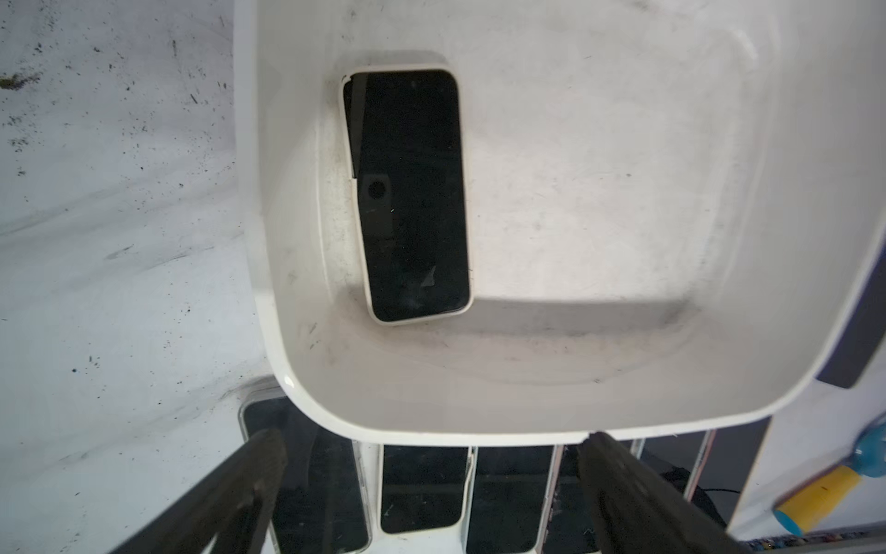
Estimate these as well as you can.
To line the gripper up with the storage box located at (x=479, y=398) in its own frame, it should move 2.7 cm right and 6.4 cm down.
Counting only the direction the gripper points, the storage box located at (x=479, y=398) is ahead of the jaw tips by 7.6 cm.
